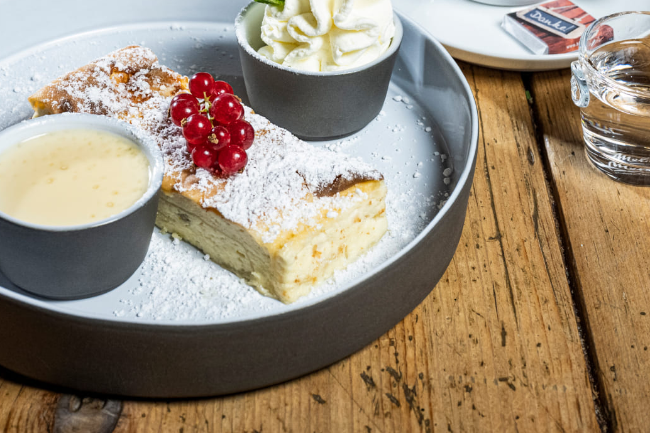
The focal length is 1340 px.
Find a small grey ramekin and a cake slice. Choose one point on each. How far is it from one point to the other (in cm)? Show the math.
Small grey ramekin: at (73, 244), depth ≈ 50.6 cm
Cake slice: at (249, 205), depth ≈ 53.7 cm
Offset across the image ≈ 6.7 cm
Depth offset = 53.7 − 50.6 = 3.1 cm
Straight-line distance = √(offset across the image² + depth offset²) = √(6.7² + 3.1²) = 7.4 cm
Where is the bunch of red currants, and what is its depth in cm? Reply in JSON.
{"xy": [212, 125], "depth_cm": 56.1}
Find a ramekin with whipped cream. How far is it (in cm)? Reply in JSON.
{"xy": [320, 53], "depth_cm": 60.4}
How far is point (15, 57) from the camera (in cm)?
65.5
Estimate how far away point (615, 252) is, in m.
0.565
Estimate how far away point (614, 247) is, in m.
0.568
